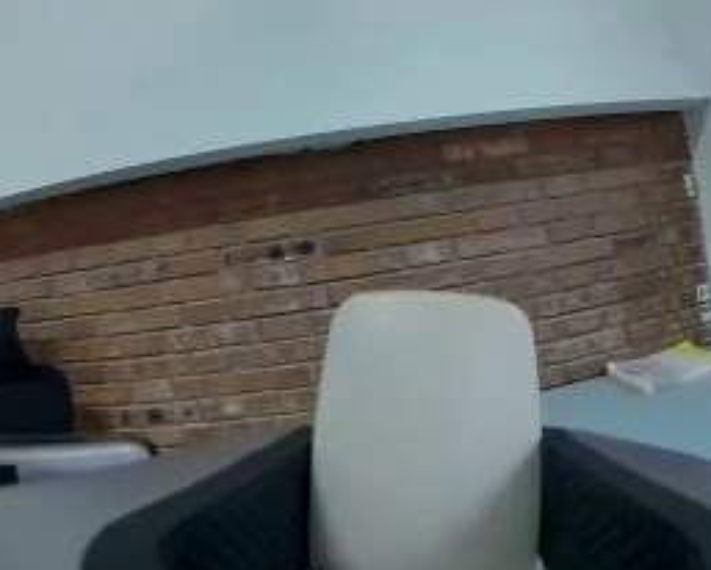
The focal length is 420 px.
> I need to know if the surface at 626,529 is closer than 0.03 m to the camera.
no
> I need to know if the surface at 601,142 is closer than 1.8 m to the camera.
yes
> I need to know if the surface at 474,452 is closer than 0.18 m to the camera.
yes
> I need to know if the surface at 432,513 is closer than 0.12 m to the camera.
yes
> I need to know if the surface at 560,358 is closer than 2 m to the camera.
yes
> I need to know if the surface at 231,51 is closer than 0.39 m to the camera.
no
